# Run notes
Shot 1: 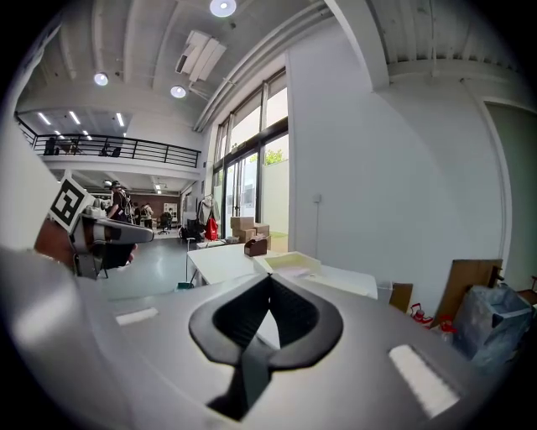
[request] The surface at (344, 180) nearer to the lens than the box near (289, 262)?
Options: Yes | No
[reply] No
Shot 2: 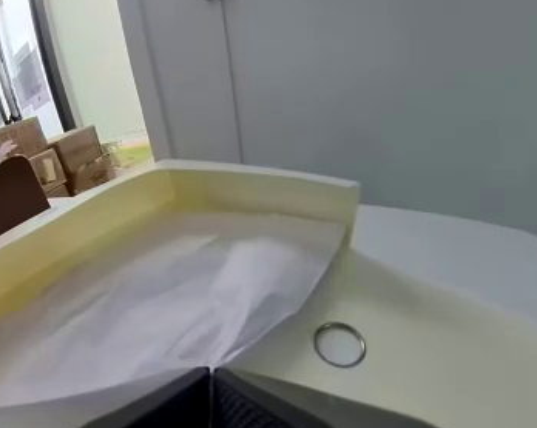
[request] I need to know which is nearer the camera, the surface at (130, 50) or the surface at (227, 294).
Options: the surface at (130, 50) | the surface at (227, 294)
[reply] the surface at (227, 294)
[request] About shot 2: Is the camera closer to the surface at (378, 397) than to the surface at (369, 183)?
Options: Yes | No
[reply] Yes
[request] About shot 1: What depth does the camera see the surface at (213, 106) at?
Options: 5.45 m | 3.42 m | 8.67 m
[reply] 3.42 m
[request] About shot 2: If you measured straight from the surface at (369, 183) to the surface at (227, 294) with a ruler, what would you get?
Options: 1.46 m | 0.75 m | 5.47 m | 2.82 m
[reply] 0.75 m
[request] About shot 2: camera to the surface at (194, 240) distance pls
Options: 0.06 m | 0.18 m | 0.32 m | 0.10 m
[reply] 0.18 m
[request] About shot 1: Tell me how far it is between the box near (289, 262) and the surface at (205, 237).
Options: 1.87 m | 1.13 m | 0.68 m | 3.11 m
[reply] 3.11 m
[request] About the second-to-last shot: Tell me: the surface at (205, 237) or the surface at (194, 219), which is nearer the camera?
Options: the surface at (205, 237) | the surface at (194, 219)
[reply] the surface at (205, 237)
